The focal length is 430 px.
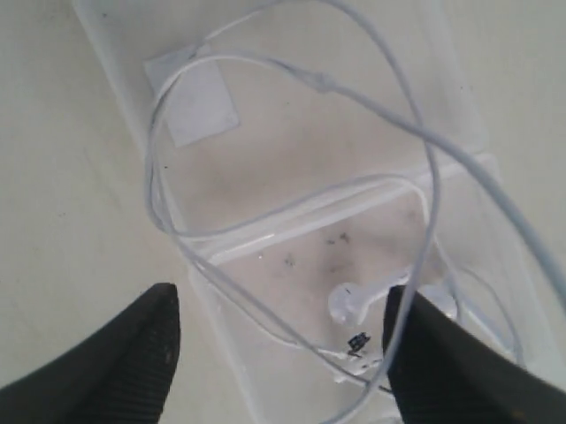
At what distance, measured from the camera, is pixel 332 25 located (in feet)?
0.50

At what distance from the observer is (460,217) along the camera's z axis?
16.2 cm

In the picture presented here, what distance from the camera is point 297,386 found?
6.54 inches

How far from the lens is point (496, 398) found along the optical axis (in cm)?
6.8

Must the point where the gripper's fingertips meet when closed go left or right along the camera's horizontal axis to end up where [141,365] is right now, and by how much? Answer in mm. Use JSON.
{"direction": "left", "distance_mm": 28}

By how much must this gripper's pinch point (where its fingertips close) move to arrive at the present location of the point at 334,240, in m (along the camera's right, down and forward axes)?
(0.020, -0.015, 0.041)

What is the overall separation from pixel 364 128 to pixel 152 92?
3.00 inches

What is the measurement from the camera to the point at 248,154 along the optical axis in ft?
0.51

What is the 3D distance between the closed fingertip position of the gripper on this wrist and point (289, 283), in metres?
0.04

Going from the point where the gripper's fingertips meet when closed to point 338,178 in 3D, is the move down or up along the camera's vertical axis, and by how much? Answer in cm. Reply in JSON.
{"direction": "up", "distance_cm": 3.8}

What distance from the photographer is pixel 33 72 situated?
0.500 feet

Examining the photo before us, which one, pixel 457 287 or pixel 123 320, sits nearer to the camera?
pixel 123 320

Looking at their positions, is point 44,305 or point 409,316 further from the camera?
point 44,305

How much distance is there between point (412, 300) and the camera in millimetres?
106

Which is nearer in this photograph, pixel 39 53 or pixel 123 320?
pixel 123 320

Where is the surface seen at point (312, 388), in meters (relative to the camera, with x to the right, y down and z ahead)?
(0.012, 0.074, 0.166)

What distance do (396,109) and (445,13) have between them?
1.47 inches

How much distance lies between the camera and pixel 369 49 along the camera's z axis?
0.508 feet

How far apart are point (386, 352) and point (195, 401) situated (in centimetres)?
8.6

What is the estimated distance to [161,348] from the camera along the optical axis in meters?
0.10

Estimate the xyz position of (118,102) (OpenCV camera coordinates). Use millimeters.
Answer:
(-57, -33, 154)

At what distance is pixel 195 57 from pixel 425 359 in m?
0.12

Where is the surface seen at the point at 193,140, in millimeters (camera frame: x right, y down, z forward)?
(-31, -19, 156)

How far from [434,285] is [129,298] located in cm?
11.3
